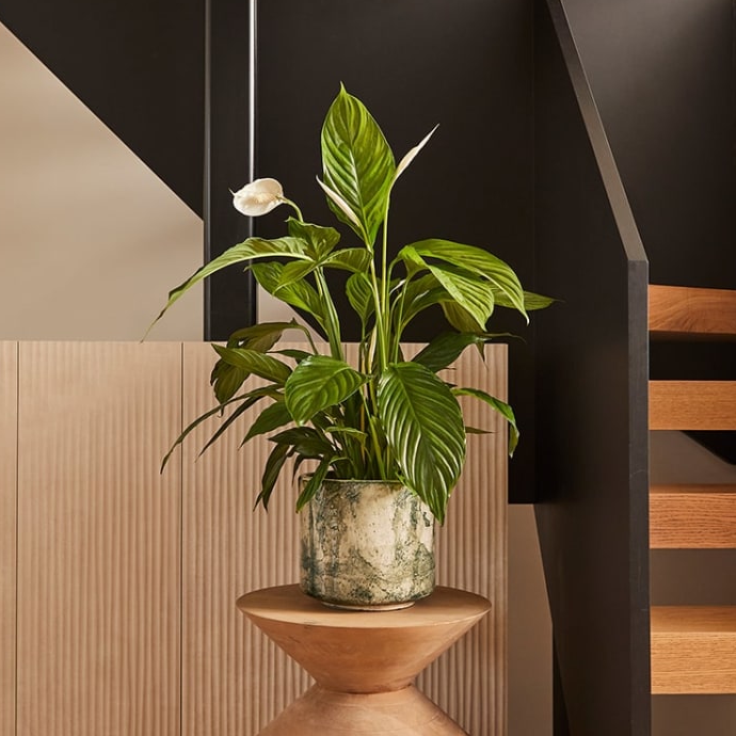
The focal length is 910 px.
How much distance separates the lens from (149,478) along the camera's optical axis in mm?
2261

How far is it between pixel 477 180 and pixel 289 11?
76cm

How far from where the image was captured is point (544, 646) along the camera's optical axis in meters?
2.65

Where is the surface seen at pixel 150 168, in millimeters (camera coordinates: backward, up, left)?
(-2658, 586, 635)

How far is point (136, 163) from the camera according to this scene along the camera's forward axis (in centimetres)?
265

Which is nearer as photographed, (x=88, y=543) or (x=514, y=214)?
(x=88, y=543)

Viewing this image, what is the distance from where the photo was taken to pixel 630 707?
156 centimetres

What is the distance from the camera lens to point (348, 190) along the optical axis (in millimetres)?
1675

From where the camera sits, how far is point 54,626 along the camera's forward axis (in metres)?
2.23

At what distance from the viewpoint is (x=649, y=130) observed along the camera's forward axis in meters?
2.78

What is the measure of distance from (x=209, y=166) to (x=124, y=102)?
391mm

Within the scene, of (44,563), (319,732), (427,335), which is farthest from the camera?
(427,335)

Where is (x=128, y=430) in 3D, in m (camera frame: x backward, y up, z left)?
(-2.27, -0.16, 0.60)

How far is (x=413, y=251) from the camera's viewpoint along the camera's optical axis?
1.59m

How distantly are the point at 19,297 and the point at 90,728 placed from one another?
47.2 inches

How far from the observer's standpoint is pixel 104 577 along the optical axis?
7.37ft

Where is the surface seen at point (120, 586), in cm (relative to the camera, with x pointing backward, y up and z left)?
(-225, -54, 62)

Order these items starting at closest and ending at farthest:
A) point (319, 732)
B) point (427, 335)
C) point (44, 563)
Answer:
point (319, 732), point (44, 563), point (427, 335)

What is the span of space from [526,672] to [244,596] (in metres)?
1.16

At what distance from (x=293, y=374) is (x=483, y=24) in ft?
5.58

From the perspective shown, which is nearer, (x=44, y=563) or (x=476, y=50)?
(x=44, y=563)

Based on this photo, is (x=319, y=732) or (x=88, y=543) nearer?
(x=319, y=732)

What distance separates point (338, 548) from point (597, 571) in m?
0.51
